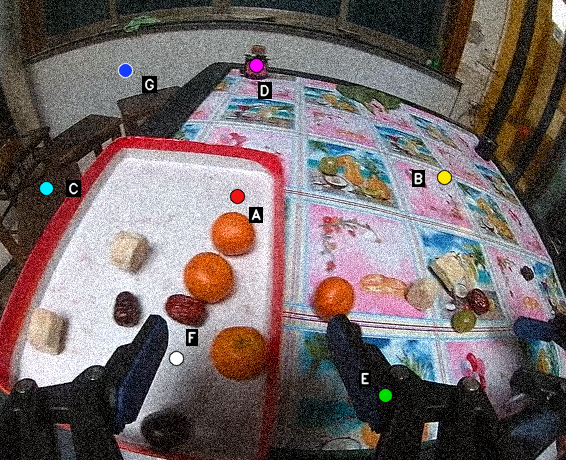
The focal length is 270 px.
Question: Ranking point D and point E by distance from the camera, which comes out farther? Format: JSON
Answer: {"answer": "point D"}

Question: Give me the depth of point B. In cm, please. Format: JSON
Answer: {"answer_cm": 42.3}

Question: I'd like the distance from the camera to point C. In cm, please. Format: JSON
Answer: {"answer_cm": 62.0}

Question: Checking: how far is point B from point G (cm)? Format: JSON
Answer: {"answer_cm": 162.0}

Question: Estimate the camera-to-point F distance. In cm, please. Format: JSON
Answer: {"answer_cm": 15.8}

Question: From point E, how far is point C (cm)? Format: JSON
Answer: {"answer_cm": 99.7}

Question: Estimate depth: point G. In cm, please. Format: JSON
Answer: {"answer_cm": 115.1}

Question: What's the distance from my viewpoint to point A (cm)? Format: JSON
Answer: {"answer_cm": 28.1}

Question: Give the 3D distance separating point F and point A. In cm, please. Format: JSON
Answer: {"answer_cm": 17.6}

